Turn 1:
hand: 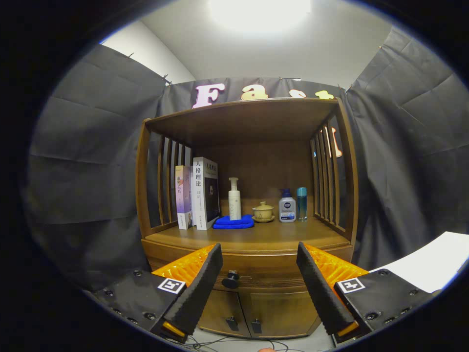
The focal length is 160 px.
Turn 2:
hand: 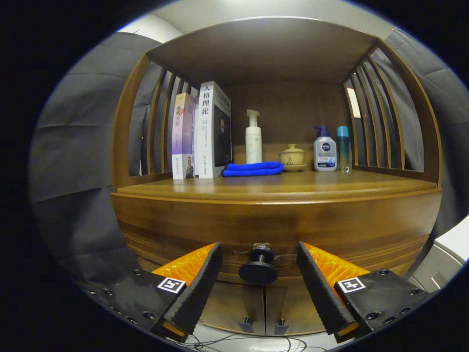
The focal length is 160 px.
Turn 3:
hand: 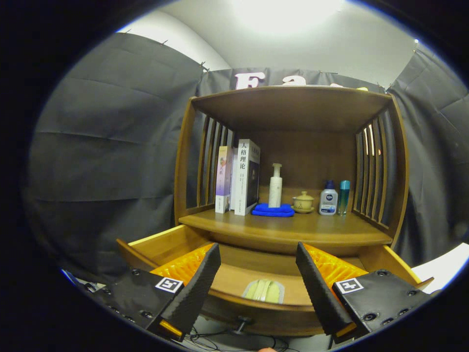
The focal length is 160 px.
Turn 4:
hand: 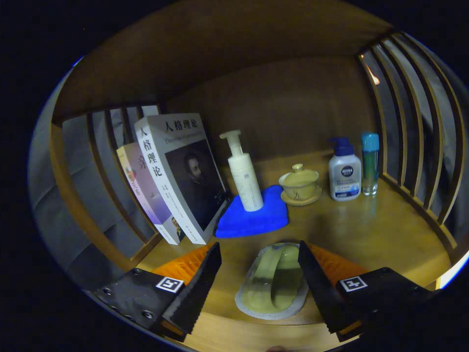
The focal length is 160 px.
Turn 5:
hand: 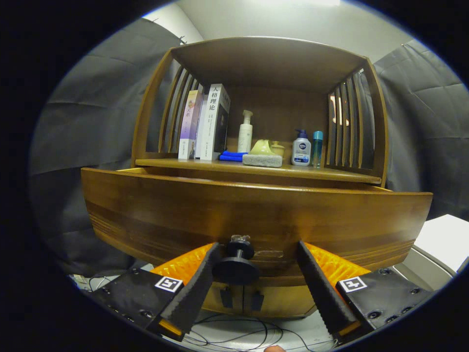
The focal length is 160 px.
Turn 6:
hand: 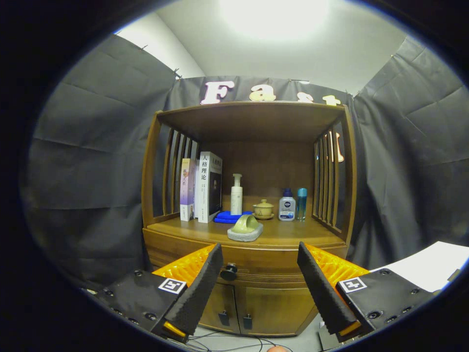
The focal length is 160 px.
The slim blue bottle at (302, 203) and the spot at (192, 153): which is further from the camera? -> The spot at (192, 153)
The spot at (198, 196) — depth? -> ~20.7 in
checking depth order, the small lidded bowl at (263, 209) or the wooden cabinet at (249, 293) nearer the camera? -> The wooden cabinet
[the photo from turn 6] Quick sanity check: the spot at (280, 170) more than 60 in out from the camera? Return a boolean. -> False
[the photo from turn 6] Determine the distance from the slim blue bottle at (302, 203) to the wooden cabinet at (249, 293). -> ~16.0 in
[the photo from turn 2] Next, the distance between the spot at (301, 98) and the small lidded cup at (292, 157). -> ~10.6 in
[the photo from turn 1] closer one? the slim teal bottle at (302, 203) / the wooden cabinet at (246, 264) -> The wooden cabinet
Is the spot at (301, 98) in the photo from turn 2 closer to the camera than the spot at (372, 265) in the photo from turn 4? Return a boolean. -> False
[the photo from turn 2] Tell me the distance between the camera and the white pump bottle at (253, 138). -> ~15.9 in
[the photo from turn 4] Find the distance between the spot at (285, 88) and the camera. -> ~11.5 in
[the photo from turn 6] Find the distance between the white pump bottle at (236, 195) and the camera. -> ~23.3 in
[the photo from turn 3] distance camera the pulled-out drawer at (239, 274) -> ~11.5 in
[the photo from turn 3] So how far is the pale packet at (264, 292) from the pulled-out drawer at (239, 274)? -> ~3.4 in
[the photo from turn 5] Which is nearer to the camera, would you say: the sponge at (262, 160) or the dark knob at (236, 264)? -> The dark knob
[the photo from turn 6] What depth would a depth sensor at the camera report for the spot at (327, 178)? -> ~18.6 in
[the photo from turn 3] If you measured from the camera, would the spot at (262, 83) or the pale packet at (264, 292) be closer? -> The pale packet at (264, 292)
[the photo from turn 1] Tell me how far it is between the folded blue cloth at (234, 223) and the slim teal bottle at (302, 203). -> ~10.0 in
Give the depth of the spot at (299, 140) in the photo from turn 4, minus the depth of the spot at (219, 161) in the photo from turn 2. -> -2.2 in
